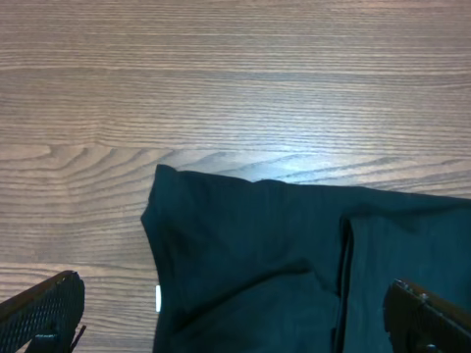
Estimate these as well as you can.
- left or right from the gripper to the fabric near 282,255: Right.
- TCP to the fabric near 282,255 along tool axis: 183 millimetres.
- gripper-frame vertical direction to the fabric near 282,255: Down.
